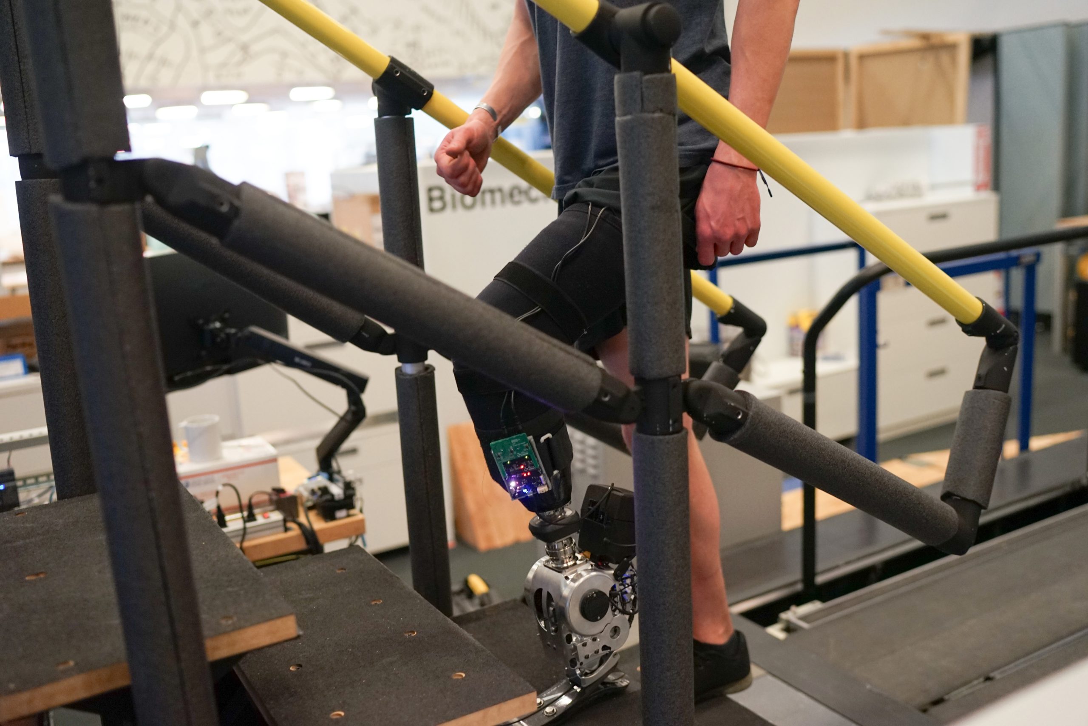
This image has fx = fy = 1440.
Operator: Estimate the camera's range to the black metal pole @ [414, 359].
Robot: 3.20 m
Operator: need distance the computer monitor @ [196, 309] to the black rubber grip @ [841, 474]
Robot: 2.06 m
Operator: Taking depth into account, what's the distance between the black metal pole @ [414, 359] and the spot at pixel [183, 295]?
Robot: 1.14 m
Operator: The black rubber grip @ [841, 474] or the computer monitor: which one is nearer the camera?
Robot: the black rubber grip
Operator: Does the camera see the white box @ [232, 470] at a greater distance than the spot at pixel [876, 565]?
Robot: no
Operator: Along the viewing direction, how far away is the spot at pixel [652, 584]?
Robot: 2.60 m
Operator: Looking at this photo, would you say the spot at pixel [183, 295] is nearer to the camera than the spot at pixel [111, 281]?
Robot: no
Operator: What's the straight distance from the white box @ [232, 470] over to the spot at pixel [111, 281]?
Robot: 1.84 m
